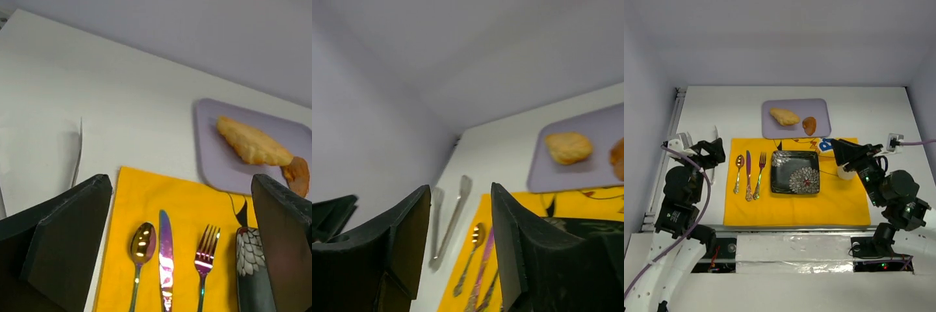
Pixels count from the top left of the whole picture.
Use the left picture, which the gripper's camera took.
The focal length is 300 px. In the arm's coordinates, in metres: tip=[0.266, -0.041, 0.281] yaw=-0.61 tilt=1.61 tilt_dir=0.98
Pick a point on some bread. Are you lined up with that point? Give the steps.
Bread: at (253, 140)
Spot straight below the gripper: (97, 309)
Error right in the image: about 0.216 m
Error up in the image: about 0.285 m
Image right, in the arm's axes = (cos(yaw), sin(yaw)) = (cos(-0.61), sin(-0.61)) = (0.820, -0.573)
Image up, in the arm's axes = (-sin(yaw), cos(yaw)) = (0.573, 0.820)
Move = error right * image right + error up * image up = 0.216 * (0.820, -0.573) + 0.285 * (0.573, 0.820) = (0.340, 0.110) m
Target = tip + move = (0.266, -0.041) + (0.340, 0.110) = (0.606, 0.069) m
Length of the move = sqrt(0.340^2 + 0.110^2) = 0.357 m
Lined up (within 0.02 m)? 0.357 >= 0.02, so no
